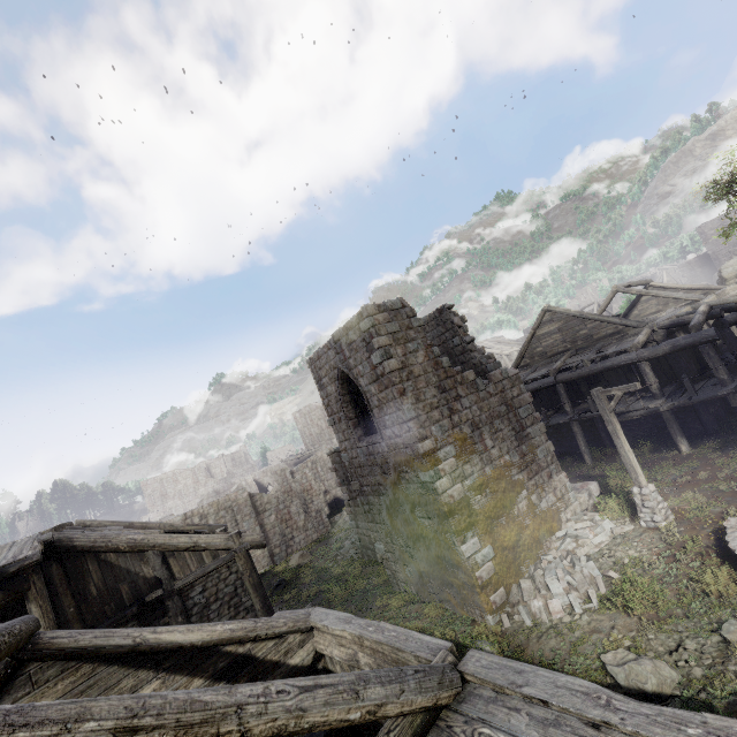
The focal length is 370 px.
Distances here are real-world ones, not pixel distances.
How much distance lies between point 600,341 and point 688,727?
67.5ft

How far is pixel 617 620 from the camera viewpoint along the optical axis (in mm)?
9266

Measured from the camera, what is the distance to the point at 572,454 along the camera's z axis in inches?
893

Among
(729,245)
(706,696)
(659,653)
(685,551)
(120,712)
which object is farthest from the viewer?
(729,245)

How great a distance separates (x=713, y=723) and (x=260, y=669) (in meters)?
7.24

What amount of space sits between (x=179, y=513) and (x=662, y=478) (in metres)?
76.5

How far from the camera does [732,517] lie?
1008cm

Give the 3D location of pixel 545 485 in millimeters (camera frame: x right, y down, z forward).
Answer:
(6663, 4406, 13891)

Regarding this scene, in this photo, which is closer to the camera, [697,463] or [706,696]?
[706,696]

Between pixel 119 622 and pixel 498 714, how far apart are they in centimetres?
1192

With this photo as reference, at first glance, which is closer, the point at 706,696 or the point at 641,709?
the point at 641,709

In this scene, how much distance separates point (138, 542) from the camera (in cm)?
1189

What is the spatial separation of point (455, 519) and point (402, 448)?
2764mm

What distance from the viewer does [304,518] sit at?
3031 cm

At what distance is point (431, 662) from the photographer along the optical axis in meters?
5.16

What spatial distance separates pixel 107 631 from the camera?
6.48 metres

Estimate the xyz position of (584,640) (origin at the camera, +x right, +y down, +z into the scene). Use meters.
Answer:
(5.29, 6.67, 9.02)

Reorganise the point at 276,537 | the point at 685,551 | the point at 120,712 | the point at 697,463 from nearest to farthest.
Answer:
the point at 120,712 < the point at 685,551 < the point at 697,463 < the point at 276,537

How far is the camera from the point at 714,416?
56.1 feet

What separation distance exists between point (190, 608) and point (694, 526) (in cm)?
1624

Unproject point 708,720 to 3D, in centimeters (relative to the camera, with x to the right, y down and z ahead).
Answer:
(292, 302, 317)

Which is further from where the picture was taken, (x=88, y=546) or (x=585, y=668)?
(x=88, y=546)

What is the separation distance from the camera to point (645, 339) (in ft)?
58.1
